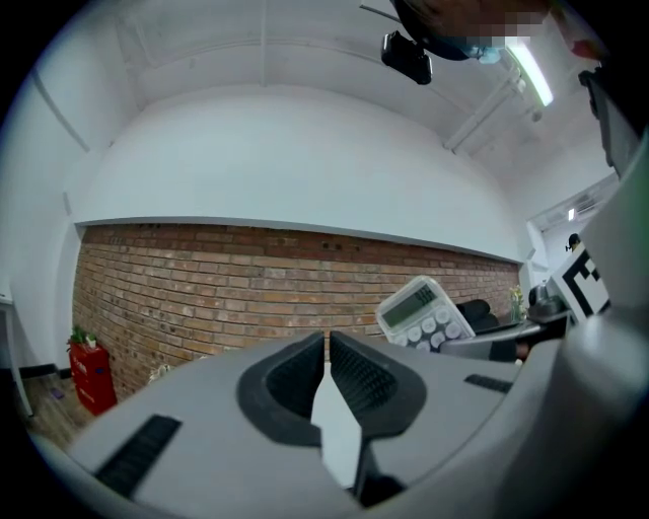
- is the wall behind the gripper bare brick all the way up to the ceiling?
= No, the upper part of the wall is smooth and white.
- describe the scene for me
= This is a wide fisheye view from a gripper in a white-ceilinged room with a brick wall. Black gripper fingers are in front with a flat white piece between them, and a pale device with a screen and round buttons is off to the right. A red box with a plant on it stands by the wall on the left, and part of a person shows at the top.
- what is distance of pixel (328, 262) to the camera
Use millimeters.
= 811
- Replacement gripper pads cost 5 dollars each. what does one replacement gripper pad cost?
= 5 dollars
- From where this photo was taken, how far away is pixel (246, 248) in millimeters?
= 743
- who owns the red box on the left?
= Can't tell from the photo.
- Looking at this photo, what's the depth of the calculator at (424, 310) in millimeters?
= 160
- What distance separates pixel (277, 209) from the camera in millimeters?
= 681
